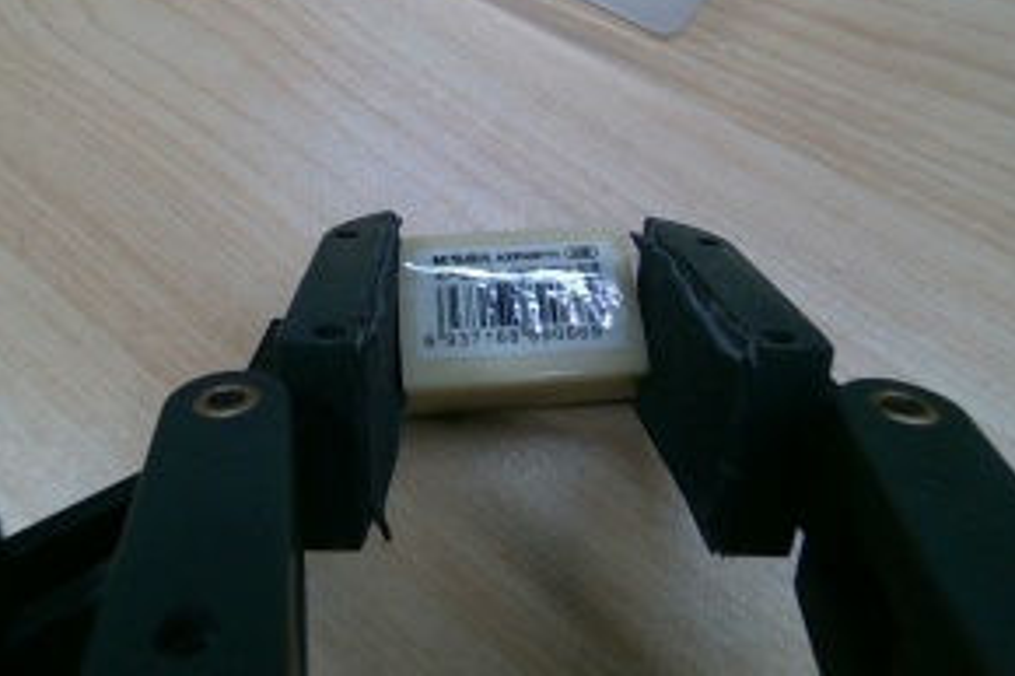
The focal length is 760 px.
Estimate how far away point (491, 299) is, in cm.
9.1
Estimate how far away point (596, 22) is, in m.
0.143
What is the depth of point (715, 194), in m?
0.124
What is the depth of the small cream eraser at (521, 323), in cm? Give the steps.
True size ≈ 2.1 cm
Edge pixels: (516, 231), (526, 403)
Size in the image = √((526 − 516)² + (403 − 231)²) = 172 px
Distance from the camera = focal length × true size / size in the image = 760 × 2.1 / 172 = 9.3 cm
